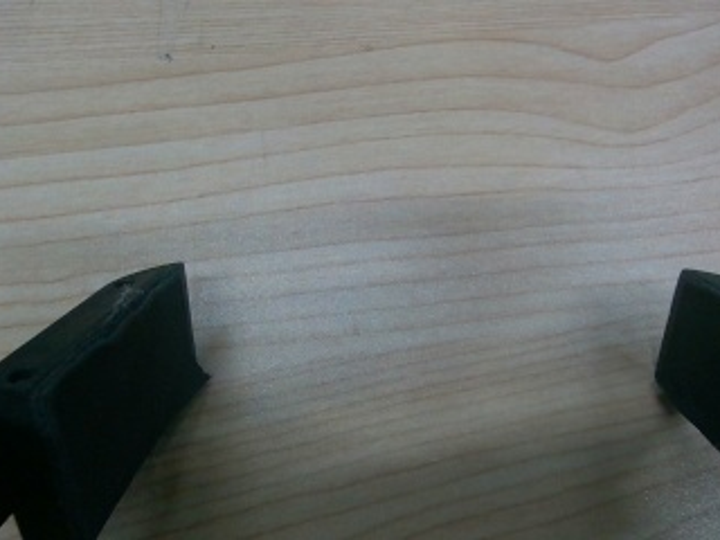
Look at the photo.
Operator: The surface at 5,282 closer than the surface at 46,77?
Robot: yes
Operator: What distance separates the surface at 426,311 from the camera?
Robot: 0.104 m
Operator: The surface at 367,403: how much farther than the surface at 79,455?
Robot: 0.034 m
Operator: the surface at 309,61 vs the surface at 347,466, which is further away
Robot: the surface at 309,61
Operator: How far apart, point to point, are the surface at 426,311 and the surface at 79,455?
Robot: 0.066 m
